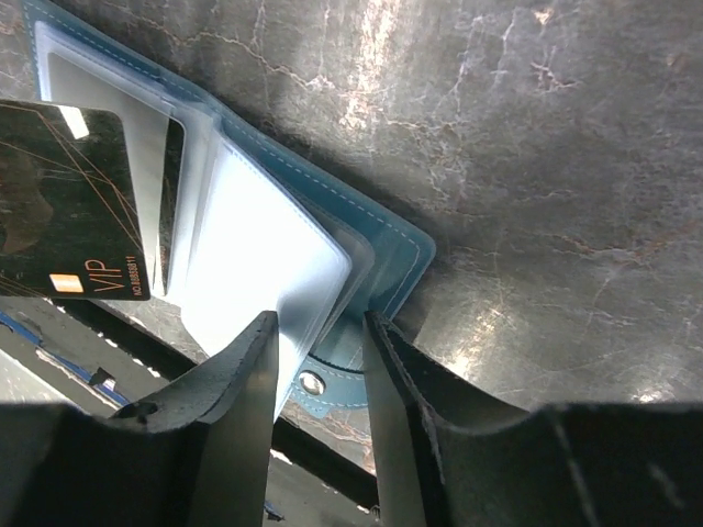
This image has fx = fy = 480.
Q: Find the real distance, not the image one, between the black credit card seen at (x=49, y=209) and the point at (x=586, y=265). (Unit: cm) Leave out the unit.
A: 14.2
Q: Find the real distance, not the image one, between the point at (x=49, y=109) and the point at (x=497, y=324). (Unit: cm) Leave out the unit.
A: 13.1
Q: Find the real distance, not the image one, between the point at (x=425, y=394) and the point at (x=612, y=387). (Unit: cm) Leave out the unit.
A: 8.1
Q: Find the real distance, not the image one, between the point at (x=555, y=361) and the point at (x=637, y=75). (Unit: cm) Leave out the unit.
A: 7.9
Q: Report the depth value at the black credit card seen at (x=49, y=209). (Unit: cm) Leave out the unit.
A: 12.6
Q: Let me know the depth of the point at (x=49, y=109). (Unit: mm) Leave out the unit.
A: 107
